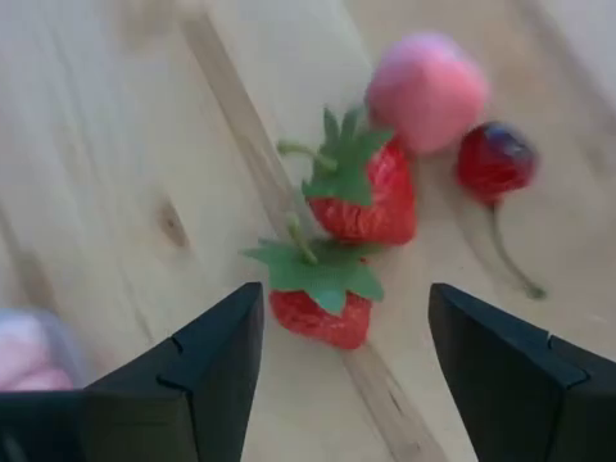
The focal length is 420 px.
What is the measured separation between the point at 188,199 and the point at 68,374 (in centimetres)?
8.1

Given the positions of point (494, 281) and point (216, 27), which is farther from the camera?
point (216, 27)

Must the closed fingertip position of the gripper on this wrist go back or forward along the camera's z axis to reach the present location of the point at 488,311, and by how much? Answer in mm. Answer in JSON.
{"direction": "back", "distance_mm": 20}

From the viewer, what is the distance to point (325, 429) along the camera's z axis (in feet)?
0.474

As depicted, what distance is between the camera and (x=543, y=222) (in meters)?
0.128

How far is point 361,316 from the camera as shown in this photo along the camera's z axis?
123 mm

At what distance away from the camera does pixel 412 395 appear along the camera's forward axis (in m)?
0.137

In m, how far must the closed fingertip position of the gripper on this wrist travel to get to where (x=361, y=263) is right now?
0.017

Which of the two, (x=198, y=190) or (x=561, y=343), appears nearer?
(x=561, y=343)

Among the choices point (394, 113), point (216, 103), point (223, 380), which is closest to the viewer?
point (223, 380)

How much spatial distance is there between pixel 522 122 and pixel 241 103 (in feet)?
0.314

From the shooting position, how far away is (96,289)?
0.167 m

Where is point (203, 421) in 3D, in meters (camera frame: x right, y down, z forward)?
(-0.015, 0.027, 0.059)

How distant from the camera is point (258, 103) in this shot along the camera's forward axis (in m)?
0.151

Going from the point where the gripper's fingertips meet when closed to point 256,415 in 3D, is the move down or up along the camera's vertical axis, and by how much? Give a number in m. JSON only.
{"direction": "down", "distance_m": 0.048}

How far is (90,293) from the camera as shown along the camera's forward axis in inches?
6.59

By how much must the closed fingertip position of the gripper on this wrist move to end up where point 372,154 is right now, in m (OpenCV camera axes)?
(0.005, -0.039, 0.004)

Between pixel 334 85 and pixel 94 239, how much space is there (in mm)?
111

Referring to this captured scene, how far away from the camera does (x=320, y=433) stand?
0.475ft

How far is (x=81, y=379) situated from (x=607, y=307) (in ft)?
0.613

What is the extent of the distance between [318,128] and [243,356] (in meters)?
0.090

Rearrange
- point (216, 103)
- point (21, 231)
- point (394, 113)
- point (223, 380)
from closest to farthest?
point (223, 380) → point (394, 113) → point (216, 103) → point (21, 231)

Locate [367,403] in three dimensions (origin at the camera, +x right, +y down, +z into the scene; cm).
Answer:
(2.0, 5.8, 14.1)

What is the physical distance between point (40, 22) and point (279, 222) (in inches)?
5.29

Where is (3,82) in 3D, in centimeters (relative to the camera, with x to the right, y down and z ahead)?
(-13.0, -6.3, 17.9)

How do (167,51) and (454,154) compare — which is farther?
(167,51)

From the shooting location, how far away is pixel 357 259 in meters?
0.125
